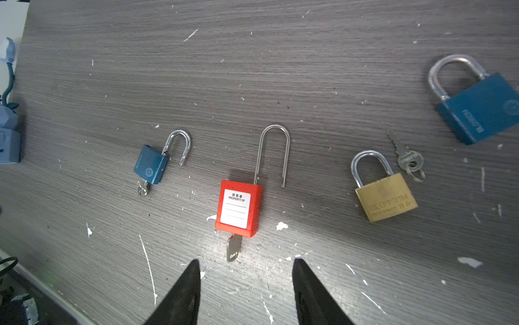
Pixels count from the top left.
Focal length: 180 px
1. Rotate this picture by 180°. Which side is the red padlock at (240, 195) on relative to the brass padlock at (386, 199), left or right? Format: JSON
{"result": "right"}
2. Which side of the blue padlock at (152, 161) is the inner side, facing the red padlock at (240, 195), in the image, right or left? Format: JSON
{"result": "right"}
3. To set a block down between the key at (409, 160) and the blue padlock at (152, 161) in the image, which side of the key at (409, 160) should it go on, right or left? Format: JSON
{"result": "left"}
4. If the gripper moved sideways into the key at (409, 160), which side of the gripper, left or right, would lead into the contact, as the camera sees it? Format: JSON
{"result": "right"}
